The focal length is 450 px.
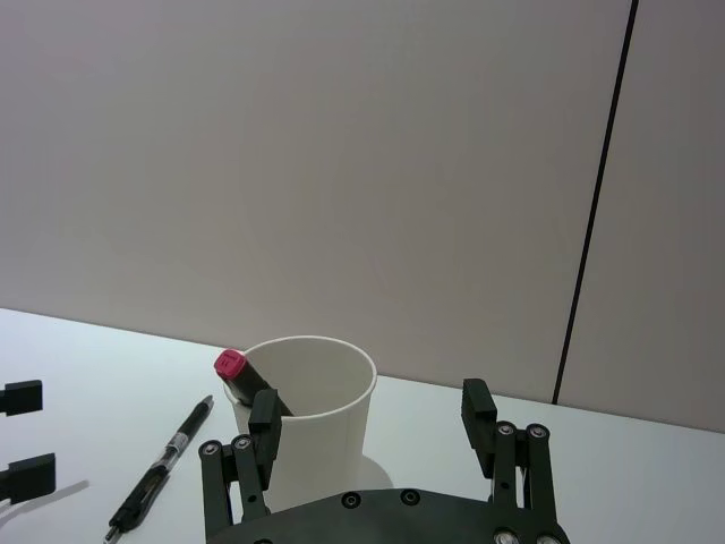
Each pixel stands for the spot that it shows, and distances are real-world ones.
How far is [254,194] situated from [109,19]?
20.3 cm

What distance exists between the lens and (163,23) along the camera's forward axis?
0.39m

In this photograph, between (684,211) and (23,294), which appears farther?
(23,294)

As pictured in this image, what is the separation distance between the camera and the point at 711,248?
331 mm

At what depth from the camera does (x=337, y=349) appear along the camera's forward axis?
0.970 feet

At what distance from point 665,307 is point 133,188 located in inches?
20.04

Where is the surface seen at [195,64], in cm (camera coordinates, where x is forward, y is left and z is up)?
(39.7, 14.6, 18.7)

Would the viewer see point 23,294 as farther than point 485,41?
Yes

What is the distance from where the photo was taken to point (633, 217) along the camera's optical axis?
339mm

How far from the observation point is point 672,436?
0.38 metres

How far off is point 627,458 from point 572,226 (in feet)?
0.63

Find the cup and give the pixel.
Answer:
(308, 414)

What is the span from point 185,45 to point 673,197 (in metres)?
0.42

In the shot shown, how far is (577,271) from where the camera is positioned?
36.7 centimetres

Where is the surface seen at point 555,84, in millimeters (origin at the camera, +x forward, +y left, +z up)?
(323, -144, 137)

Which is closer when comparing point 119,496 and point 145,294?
point 119,496

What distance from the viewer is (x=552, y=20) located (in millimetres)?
309

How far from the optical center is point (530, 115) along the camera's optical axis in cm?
33.5
